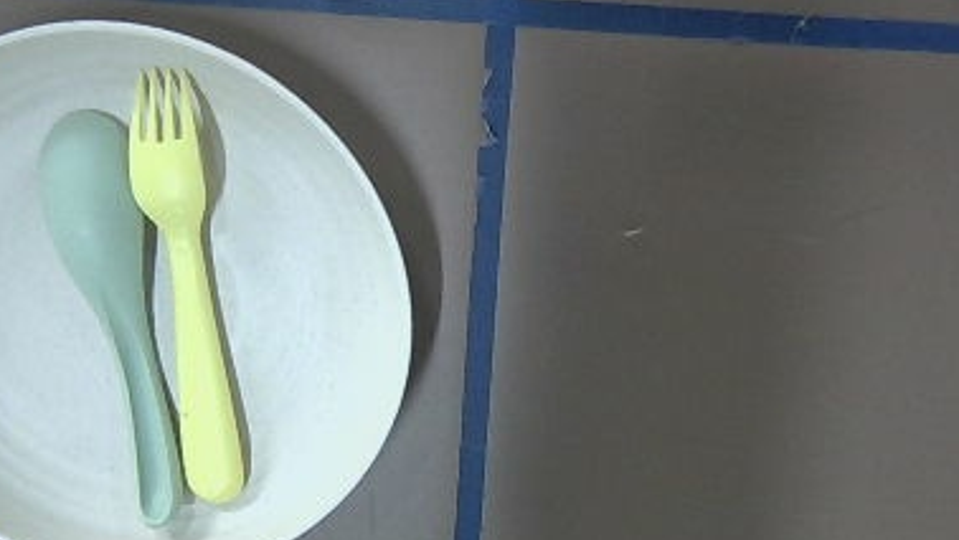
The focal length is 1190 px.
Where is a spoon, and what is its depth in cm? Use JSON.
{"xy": [90, 211], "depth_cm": 40.2}
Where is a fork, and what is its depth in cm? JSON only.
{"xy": [163, 135], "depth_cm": 39.6}
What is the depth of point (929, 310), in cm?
42.2
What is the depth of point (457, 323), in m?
0.43
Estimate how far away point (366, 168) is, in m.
0.42
